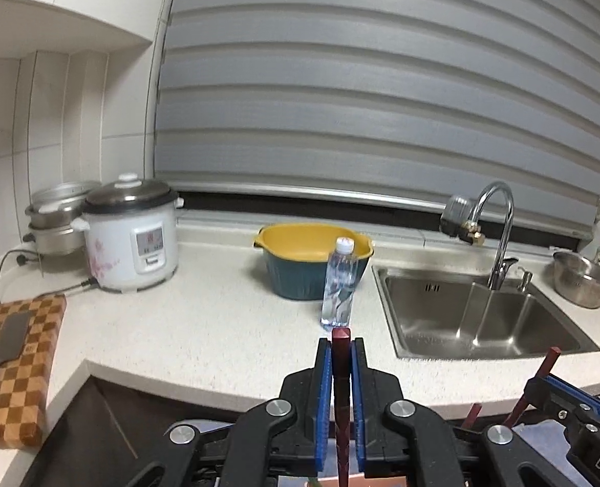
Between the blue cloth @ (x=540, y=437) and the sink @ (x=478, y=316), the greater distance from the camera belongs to the sink.
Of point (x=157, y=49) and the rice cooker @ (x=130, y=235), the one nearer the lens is the rice cooker @ (x=130, y=235).
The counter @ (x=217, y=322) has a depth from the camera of 59.9 cm.
